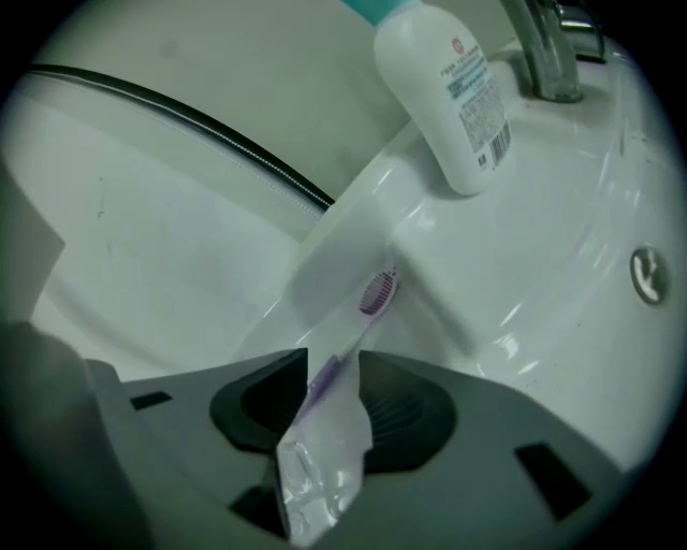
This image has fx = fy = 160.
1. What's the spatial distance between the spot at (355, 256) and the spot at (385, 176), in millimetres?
roughly 57 mm
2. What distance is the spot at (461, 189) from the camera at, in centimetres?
Roughly 7.1 cm.
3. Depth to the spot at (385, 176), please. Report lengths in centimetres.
About 8.9 cm from the camera.
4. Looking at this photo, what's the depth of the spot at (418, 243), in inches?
The camera is 3.6 in from the spot at (418, 243).
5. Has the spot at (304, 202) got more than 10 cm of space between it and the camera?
Yes
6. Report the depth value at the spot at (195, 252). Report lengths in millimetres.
110 mm.
